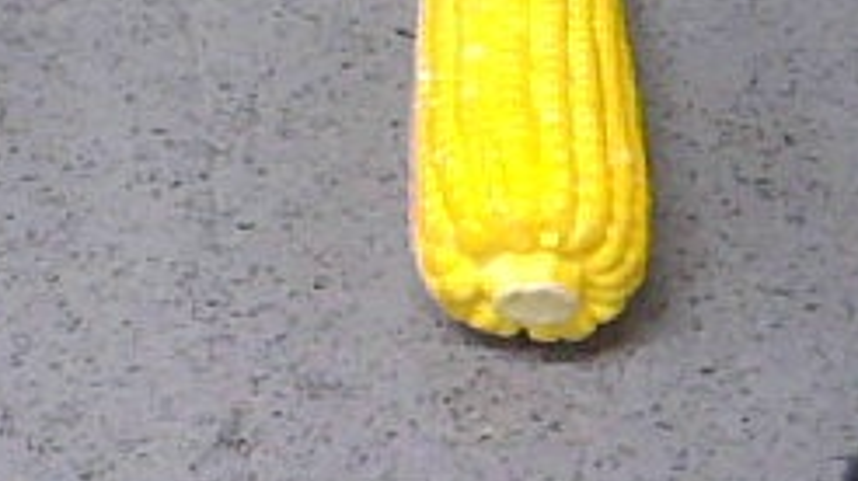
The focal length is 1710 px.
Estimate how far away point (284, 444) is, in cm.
36.4
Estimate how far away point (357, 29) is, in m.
0.45
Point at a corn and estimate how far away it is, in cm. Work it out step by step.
Location: (531, 176)
Edges: (416, 64), (633, 64)
Size in pixels = 633 - 416 = 217 px
Real size ≈ 4.8 cm
Depth = focal length × real size / size in pixels = 1710 × 4.8 / 217 = 37.8 cm
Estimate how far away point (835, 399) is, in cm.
36.7
